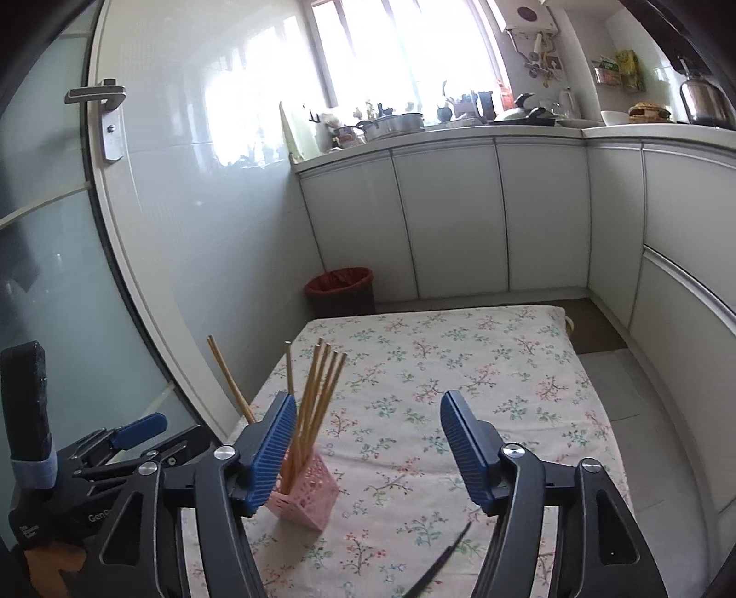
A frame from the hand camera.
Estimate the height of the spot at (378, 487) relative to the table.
0.00 m
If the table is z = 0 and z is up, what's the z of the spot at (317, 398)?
0.15 m
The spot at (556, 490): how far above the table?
0.25 m
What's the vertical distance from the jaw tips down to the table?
0.24 m
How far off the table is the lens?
0.33 m
